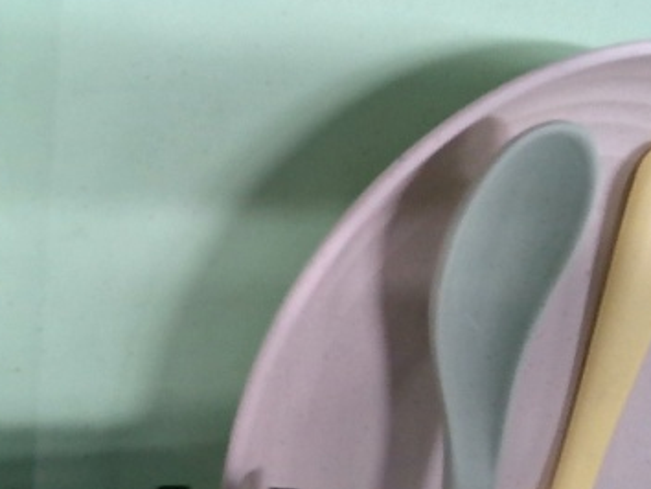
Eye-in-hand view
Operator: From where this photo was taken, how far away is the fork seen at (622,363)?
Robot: Roughly 19.8 centimetres.
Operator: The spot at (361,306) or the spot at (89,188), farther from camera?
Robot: The spot at (361,306), I'd say.
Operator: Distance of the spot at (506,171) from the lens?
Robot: It's about 15.9 centimetres away.
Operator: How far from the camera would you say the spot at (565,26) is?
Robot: 17.6 centimetres, roughly.
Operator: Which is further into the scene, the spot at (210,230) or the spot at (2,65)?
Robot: The spot at (210,230) is the more distant one.
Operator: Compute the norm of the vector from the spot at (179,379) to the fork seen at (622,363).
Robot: 12.1 centimetres
